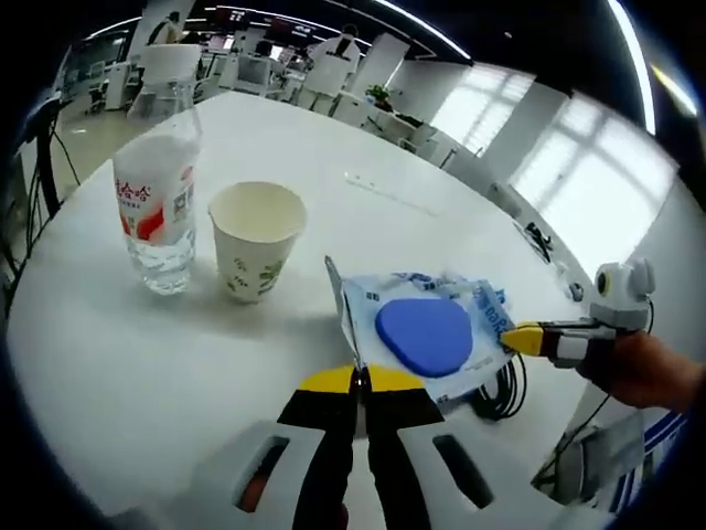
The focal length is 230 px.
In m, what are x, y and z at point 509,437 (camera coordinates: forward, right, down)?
(0.188, 0.188, 0.221)

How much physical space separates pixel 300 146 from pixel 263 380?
1.559 feet

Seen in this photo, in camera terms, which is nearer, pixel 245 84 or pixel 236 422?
pixel 236 422

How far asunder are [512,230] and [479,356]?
116.2cm

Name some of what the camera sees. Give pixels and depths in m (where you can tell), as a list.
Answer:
- water bottle [157,187]
- paper cup [255,241]: 0.126 m
- white table [143,342]
- black cable [502,390]

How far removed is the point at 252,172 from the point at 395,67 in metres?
6.327

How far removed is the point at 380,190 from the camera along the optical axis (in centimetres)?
47.7

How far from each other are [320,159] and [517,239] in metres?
1.041

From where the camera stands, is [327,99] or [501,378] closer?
[501,378]

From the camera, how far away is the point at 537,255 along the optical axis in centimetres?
108.2

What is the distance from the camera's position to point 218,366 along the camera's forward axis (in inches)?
5.32

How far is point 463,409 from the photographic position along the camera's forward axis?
20.0 centimetres

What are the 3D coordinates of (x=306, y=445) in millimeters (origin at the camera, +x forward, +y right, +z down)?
(50, -15, 51)

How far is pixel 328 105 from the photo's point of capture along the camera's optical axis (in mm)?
2255

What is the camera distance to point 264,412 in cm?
12.9

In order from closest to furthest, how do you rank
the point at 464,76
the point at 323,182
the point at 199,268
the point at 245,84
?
the point at 199,268
the point at 323,182
the point at 245,84
the point at 464,76

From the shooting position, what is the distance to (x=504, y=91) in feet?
8.110

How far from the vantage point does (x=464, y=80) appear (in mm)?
3262
